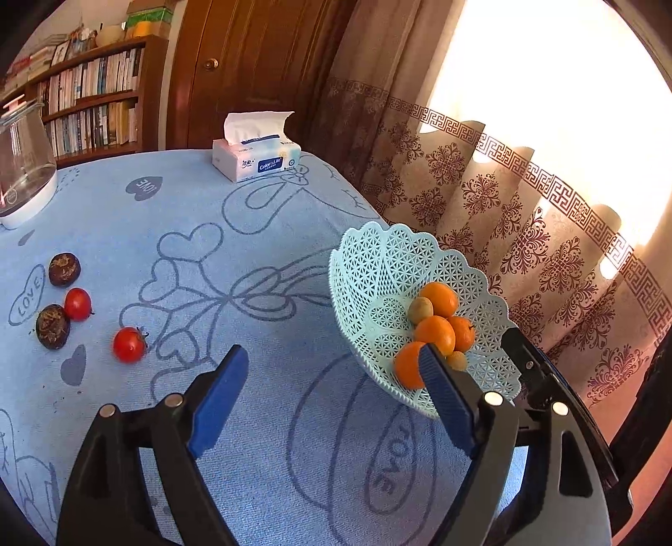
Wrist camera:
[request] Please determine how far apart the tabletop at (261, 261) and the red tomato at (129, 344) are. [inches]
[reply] 6.1 inches
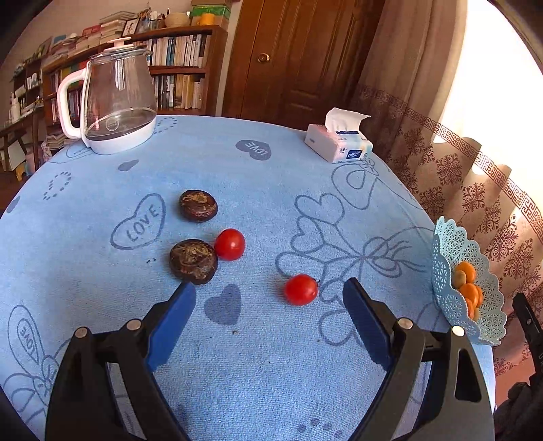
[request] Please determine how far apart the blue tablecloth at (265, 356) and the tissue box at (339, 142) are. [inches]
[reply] 14.1 inches
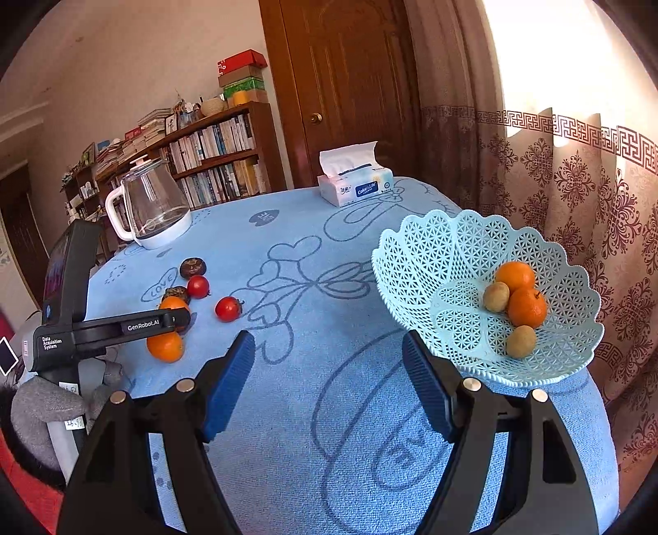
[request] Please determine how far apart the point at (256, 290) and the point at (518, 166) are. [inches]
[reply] 30.3 inches
